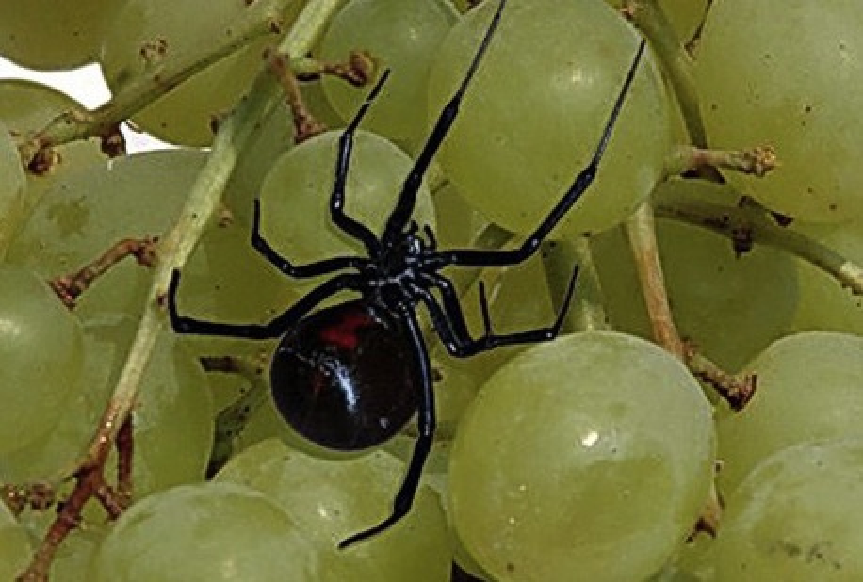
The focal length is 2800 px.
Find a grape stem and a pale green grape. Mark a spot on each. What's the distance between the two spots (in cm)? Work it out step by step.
Grape stem: at (666, 317), depth ≈ 19.5 cm
Pale green grape: at (349, 511), depth ≈ 18.8 cm
Gap across the image ≈ 2.5 cm
Depth gap = 19.5 - 18.8 = 0.7 cm
Distance = sqrt(gap across the image^2 + depth gap^2) = sqrt(2.5^2 + 0.7^2) = 2.6 cm
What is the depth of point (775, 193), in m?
0.202
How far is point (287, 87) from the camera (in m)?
0.194
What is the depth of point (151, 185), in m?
0.208
